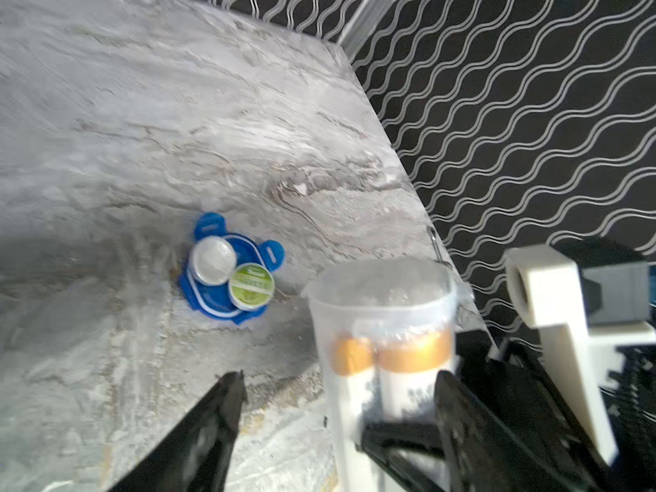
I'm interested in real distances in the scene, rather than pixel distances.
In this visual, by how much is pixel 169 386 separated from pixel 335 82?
545 millimetres

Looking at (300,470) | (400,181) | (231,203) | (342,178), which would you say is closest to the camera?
(300,470)

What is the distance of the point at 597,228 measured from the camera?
418 mm

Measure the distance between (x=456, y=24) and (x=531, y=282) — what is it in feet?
1.88

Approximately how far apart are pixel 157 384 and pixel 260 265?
12.8 cm

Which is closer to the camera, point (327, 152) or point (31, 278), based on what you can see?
point (31, 278)

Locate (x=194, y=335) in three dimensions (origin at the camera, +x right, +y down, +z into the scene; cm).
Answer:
(-12.0, 7.5, 25.7)

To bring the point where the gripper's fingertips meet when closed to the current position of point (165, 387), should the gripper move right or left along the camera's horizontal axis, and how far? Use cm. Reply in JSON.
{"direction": "left", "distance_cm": 13.5}

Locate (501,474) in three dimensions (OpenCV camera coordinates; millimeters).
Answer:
(38, 47, 61)

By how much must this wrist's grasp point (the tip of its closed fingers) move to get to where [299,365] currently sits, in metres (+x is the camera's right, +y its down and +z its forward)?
(-0.034, 0.074, 0.205)

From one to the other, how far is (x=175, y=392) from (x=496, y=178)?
1.876ft

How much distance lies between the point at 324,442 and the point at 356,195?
32.0cm

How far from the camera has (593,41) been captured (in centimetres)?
37.6

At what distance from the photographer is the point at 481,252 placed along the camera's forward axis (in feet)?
1.81

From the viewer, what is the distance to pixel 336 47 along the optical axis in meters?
0.61

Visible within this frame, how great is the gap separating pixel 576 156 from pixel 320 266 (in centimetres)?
44.0

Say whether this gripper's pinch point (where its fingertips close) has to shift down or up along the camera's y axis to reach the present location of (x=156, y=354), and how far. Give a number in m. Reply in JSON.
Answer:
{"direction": "down", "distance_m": 0.038}

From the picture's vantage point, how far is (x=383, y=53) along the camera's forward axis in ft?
2.02

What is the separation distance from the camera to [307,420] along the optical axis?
288mm

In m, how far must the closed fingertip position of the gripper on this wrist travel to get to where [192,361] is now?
0.20

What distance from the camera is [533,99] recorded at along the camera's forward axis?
0.44 metres

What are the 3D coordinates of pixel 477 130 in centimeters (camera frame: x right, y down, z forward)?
(29.2, -21.0, 51.3)

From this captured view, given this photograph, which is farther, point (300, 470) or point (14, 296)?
point (300, 470)

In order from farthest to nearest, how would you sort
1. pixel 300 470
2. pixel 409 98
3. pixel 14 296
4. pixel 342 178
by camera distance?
pixel 409 98, pixel 342 178, pixel 300 470, pixel 14 296

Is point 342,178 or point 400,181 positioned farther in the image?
point 400,181

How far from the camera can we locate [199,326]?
10.31 inches

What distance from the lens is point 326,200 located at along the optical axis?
412mm
